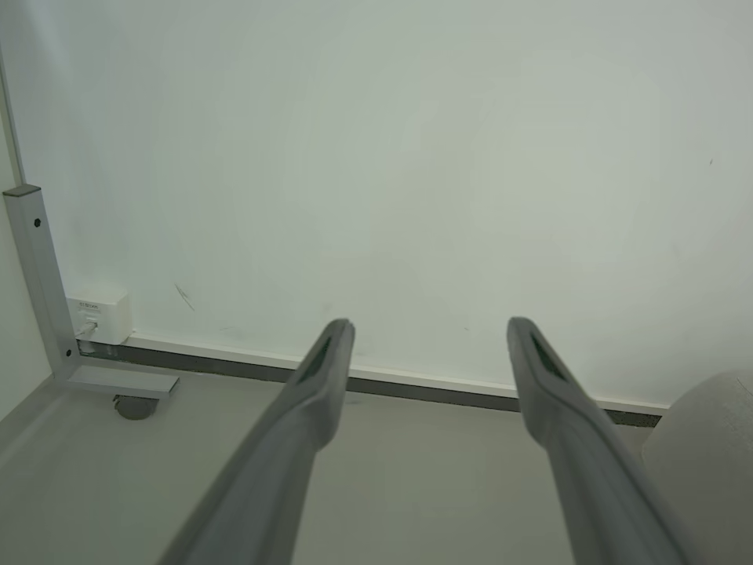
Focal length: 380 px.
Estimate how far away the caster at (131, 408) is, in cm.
59.4
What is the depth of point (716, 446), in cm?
52.8
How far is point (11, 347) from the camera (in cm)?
50.4
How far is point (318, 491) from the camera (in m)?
0.607
